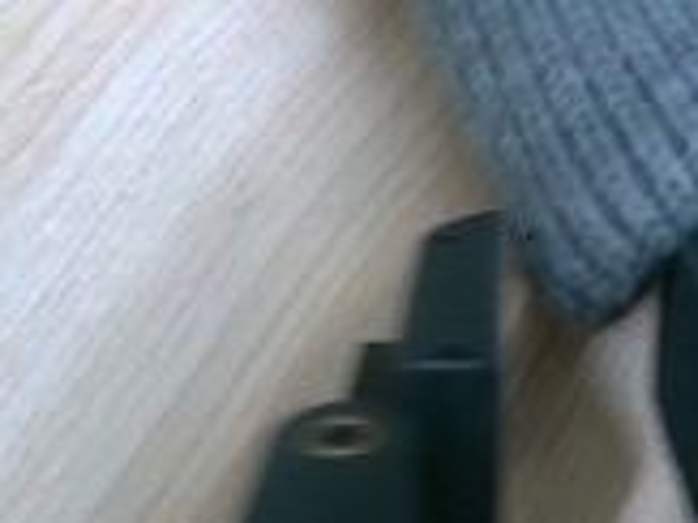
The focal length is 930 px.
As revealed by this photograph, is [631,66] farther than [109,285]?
No

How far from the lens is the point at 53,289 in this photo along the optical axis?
0.121 metres

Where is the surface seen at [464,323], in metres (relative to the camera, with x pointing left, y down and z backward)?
(-0.010, 0.005, -0.081)

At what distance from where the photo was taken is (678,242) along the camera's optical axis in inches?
3.57

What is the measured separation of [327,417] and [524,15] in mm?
51

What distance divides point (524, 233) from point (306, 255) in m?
0.033

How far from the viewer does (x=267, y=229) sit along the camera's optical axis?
0.402ft

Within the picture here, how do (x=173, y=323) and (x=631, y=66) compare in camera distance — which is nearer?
(x=631, y=66)

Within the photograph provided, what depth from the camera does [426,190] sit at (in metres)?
0.123

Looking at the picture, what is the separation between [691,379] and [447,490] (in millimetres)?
26

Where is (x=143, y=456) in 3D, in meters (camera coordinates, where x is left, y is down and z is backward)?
(0.023, 0.023, -0.114)

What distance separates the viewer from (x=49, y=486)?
113 mm

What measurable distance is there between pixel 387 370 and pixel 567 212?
0.027 meters

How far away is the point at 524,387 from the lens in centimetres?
11.5

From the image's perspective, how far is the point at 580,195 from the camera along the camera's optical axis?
0.094 meters

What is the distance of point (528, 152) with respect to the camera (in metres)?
0.098

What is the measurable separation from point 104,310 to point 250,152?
2.7cm

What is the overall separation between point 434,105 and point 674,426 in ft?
0.190

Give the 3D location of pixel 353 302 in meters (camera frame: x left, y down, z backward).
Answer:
(-0.001, 0.005, -0.119)

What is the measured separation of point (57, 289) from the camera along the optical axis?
0.121 m

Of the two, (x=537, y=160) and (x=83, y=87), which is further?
(x=83, y=87)
